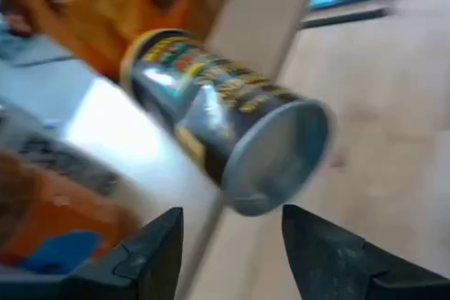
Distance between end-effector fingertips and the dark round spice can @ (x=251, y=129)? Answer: Roughly 1.3 inches
